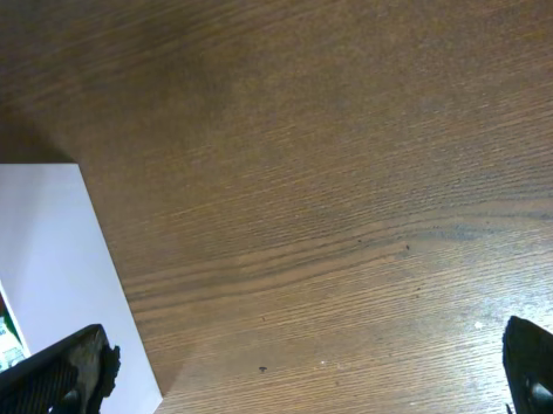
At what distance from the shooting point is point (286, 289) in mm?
267

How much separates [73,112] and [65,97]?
1.2 centimetres

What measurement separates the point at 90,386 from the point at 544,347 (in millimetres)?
99

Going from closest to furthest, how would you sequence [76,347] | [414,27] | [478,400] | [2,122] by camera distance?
[76,347] < [414,27] < [478,400] < [2,122]

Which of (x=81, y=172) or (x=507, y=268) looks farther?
(x=81, y=172)

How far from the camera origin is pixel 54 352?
0.078 m

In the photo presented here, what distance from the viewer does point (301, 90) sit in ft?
0.819

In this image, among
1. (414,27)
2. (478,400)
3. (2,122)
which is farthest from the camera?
(2,122)

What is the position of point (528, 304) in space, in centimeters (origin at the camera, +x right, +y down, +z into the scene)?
(16.8, 6.5, 24.3)

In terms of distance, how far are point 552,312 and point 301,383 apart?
0.177 meters

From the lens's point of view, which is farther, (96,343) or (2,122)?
(2,122)

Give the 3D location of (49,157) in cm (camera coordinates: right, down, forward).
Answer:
(-16.5, -3.6, 28.3)

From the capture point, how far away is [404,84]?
0.784 ft

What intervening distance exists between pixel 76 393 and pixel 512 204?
25.2 cm

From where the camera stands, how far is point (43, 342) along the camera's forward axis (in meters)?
0.210

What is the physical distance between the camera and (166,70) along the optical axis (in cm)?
26.2

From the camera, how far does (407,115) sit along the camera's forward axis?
0.241m

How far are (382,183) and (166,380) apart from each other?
0.217m

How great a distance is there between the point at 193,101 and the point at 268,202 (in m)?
0.086

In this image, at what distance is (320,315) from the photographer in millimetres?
266

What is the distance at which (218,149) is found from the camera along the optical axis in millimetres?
263

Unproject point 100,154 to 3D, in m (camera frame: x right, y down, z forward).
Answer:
(-0.126, -0.037, 0.277)
